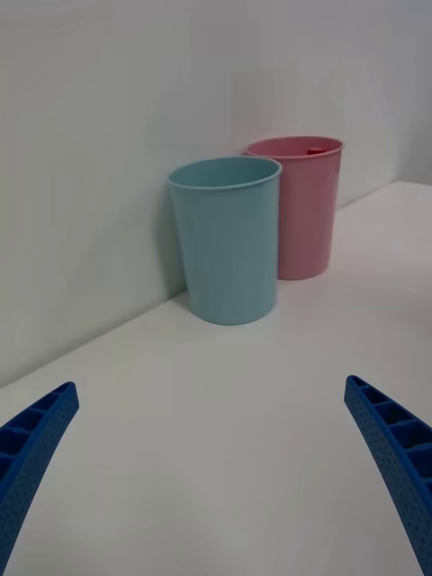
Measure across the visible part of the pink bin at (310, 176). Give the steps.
Real size ≈ 25.7 cm
Endpoints: (292, 137), (325, 268)
Size in the image = √((325 - 292)² + (268 - 137)²) = 135 px
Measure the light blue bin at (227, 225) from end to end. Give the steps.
Real size ≈ 26.7 cm
Endpoints: (225, 157), (225, 324)
Size in the image = 324 - 157 = 167 px
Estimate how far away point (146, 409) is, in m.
0.437
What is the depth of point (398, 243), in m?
0.730
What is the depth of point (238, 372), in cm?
47.4
